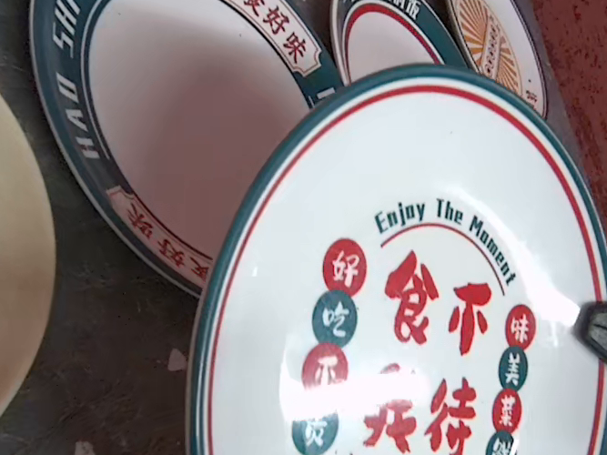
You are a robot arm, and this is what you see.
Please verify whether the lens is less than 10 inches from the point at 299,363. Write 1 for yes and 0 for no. 1
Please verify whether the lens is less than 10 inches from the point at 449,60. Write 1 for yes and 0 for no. 0
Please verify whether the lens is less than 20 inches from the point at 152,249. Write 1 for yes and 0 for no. 1
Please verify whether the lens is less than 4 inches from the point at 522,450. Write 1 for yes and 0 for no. 0
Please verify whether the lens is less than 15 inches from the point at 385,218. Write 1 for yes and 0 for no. 1
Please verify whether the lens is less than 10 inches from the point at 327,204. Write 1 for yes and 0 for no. 1
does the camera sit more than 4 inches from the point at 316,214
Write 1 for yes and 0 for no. 1
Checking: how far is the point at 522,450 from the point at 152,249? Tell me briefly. About 6.5 inches.
